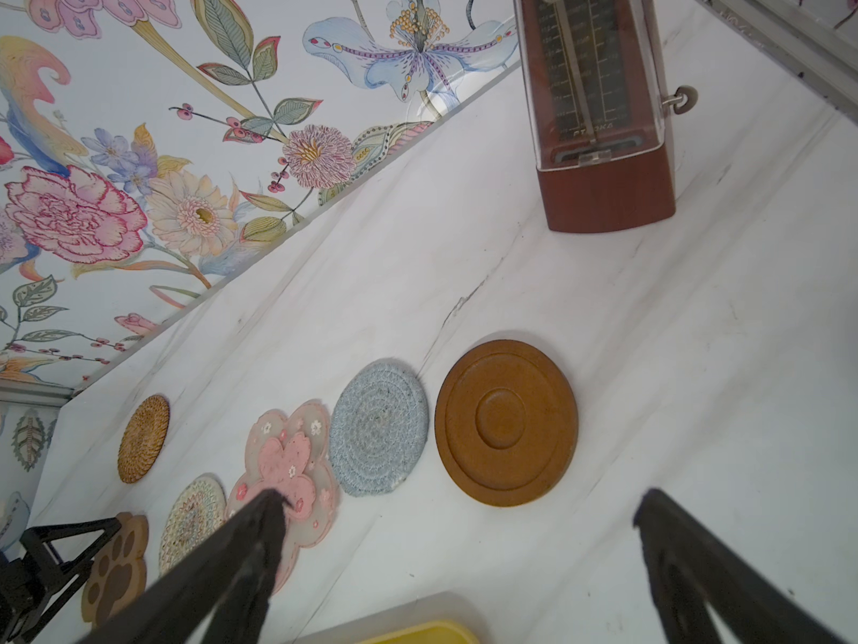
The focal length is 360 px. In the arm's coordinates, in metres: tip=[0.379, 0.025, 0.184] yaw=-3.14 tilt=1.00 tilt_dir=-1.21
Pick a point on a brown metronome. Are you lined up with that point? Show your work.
Brown metronome: pixel (593, 61)
Where the gripper would land if lowered straight down: (577, 495)
Error right in the picture ≈ 0.059 m
Error up in the picture ≈ 0.198 m
Picture right, in the arm's axes = (cos(yaw), sin(yaw)) = (cos(-3.14), sin(-3.14)) = (-1.000, -0.002)
Picture up, in the arm's axes = (-sin(yaw), cos(yaw)) = (0.002, -1.000)
Move = error right × picture right + error up × picture up = 0.059 × (-1.000, -0.002) + 0.198 × (0.002, -1.000) = (-0.059, -0.198) m
Target = tip + move = (0.379, 0.025) + (-0.059, -0.198) = (0.320, -0.173) m
Distance to move = √((-0.059)² + (-0.198)²) = 0.207 m
Lined up (within 0.02 m)? 0.207 ≥ 0.02, so no
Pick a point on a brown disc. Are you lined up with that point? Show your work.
Brown disc: pixel (508, 408)
Where the gripper would land if lowered straight down: (577, 495)
Error right in the picture ≈ -0.041 m
Error up in the picture ≈ 0.054 m
Picture right, in the arm's axes = (cos(yaw), sin(yaw)) = (cos(-3.14), sin(-3.14)) = (-1.000, -0.002)
Picture up, in the arm's axes = (-sin(yaw), cos(yaw)) = (0.002, -1.000)
Move = error right × picture right + error up × picture up = -0.041 × (-1.000, -0.002) + 0.054 × (0.002, -1.000) = (0.041, -0.054) m
Target = tip + move = (0.379, 0.025) + (0.041, -0.054) = (0.420, -0.029) m
Distance to move = √(0.041² + (-0.054)²) = 0.068 m
Lined up (within 0.02 m)? 0.068 ≥ 0.02, so no
